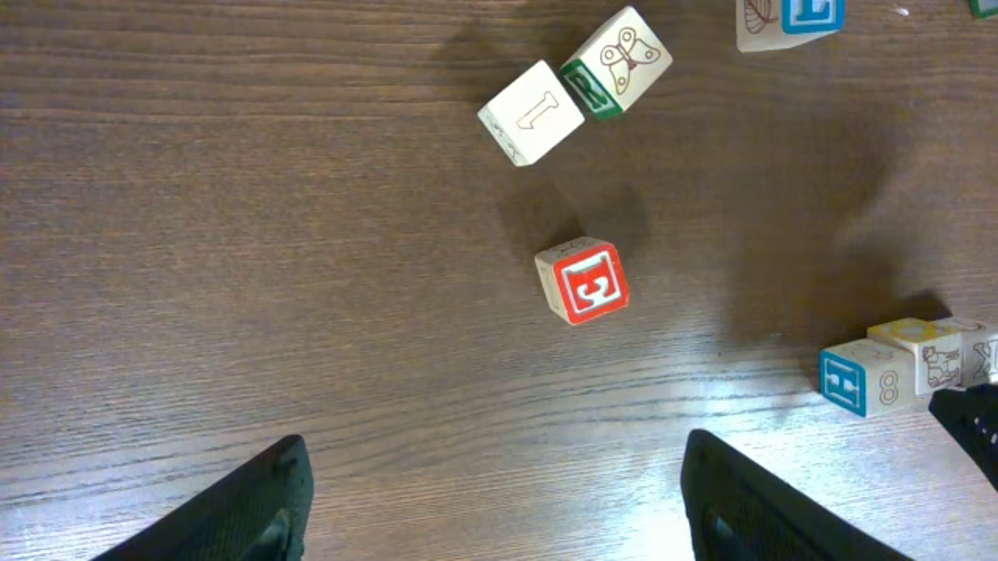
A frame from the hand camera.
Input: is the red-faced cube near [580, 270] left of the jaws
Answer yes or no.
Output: No
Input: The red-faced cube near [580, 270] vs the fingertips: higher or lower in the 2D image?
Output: Higher
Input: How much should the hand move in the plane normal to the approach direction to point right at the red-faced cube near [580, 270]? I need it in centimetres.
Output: Right: 3.6 centimetres / down: 2.1 centimetres
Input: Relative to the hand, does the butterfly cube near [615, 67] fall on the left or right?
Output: Right
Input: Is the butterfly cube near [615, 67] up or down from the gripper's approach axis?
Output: Up
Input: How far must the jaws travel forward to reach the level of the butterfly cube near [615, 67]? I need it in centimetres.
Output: ~15.5 centimetres
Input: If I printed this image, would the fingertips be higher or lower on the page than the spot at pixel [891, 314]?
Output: Lower
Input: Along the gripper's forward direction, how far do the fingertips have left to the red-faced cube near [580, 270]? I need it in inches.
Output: ~5.1 inches
